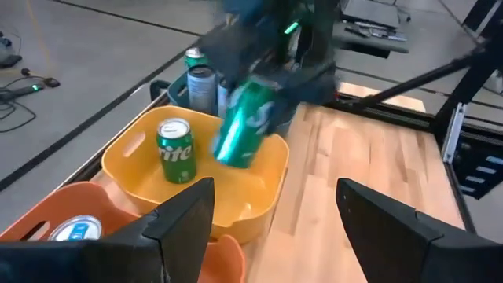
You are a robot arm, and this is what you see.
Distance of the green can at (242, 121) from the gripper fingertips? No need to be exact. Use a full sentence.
The green can at (242, 121) sits 196 mm from the gripper's fingertips.

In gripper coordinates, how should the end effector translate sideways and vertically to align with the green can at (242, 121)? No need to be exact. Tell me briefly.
You'd move 24 mm left and 22 mm down.

